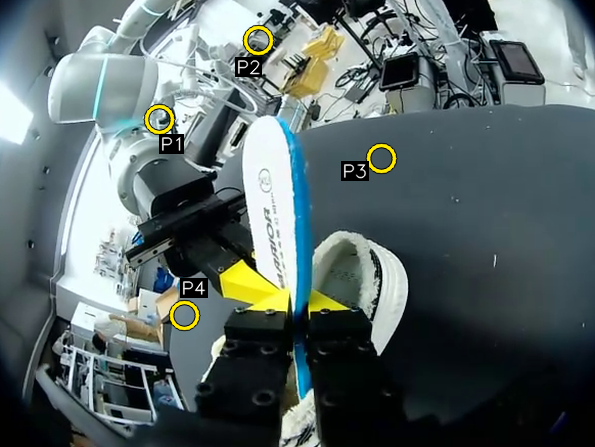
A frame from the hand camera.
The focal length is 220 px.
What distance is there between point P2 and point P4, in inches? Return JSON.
{"value_in": 232.4}

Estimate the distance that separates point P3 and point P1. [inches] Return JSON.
{"value_in": 56.2}

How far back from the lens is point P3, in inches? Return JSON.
{"value_in": 8.0}

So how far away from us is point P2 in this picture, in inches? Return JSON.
{"value_in": 152.5}

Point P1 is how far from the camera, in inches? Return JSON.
{"value_in": 41.8}

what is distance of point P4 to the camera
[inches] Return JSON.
{"value_in": 18.9}

